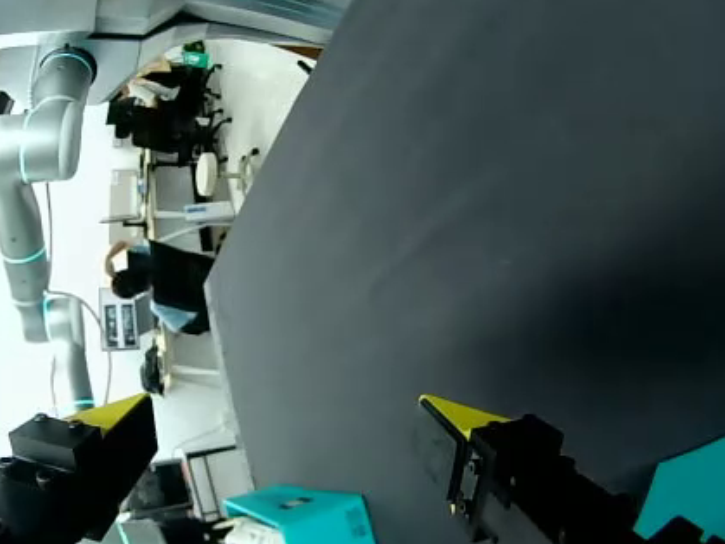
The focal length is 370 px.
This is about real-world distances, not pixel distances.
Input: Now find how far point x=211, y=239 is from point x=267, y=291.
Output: 2.901 m
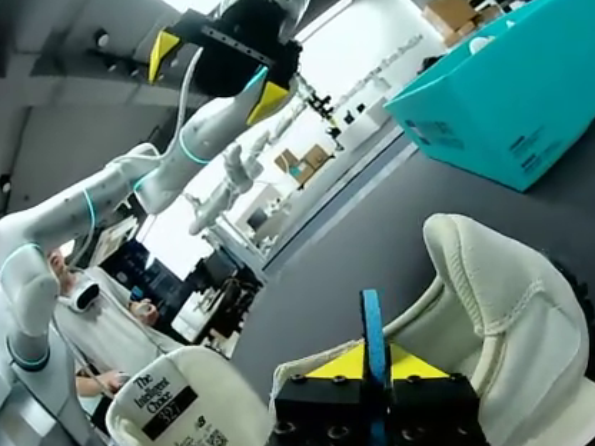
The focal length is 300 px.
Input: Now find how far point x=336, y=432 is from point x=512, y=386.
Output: 0.061 m
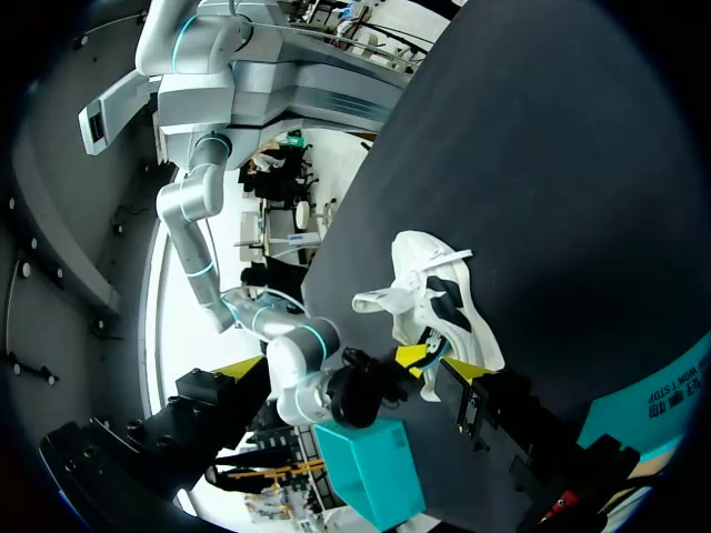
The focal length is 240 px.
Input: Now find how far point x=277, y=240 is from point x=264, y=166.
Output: 1.402 m
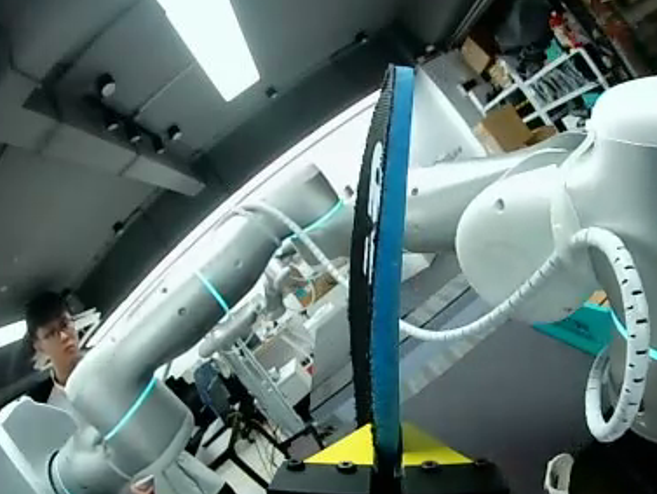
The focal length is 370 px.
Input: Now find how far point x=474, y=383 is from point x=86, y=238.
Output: 5.115 m
